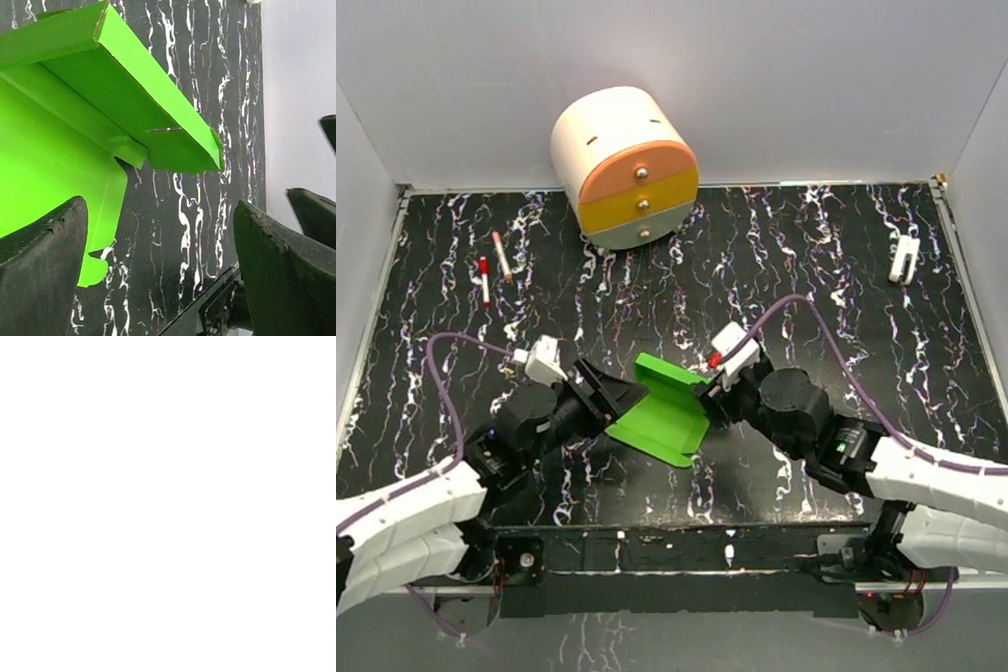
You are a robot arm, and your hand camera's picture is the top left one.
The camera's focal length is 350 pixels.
<question>How far apart are the surface at <53, 286> and the paper box at <31, 150> in real space, point to point (millimeters)?</question>
<answer>130 mm</answer>
<question>how far away is the surface at <314, 280> from the surface at <124, 107>
Answer in millimeters.</question>
<answer>188 mm</answer>
<question>distance the surface at <234, 192> and the surface at <243, 221>
Answer in millimeters.</question>
<answer>438 mm</answer>
<question>Need to know how much deeper the paper box at <31, 150> is than the surface at <314, 280>. Answer in millimeters.</question>
<answer>145 mm</answer>
<question>Where along the depth axis is the surface at <53, 286>, counting from the camera (millimeters)?</question>
<answer>103 mm</answer>
<question>The surface at <111, 290> is how far from the camera (millimeters)?</question>
<answer>285 mm</answer>
<question>What is the distance between the camera and the surface at <124, 107> (millimeters)?</question>
<answer>236 mm</answer>
